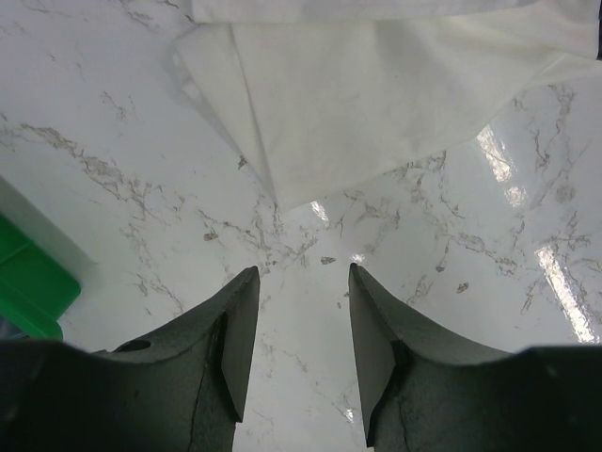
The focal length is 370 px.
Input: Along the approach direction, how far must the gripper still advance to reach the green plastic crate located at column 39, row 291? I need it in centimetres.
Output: I'd say 4.0 centimetres.
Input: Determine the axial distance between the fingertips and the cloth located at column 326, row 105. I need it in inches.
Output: Estimated 4.7 inches.
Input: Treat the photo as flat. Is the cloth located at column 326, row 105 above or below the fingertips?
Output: In the photo, the cloth located at column 326, row 105 is above the fingertips.
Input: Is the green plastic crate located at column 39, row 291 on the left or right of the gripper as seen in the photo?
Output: That's left.
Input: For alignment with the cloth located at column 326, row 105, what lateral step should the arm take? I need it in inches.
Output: That's 0.6 inches right.
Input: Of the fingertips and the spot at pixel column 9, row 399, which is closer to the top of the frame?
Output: The fingertips are nearer the top of the frame than the spot at pixel column 9, row 399.
